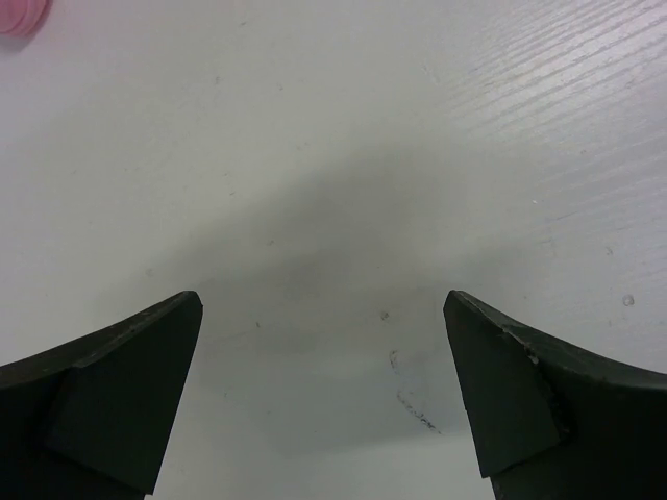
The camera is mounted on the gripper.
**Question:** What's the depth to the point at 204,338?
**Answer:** ~20.6 centimetres

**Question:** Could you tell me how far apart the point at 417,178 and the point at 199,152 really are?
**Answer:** ~9.6 centimetres

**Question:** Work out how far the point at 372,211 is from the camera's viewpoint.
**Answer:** ~16.7 centimetres

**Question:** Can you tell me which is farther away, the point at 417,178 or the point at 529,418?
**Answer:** the point at 417,178

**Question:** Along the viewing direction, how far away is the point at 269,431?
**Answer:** ~21.1 centimetres

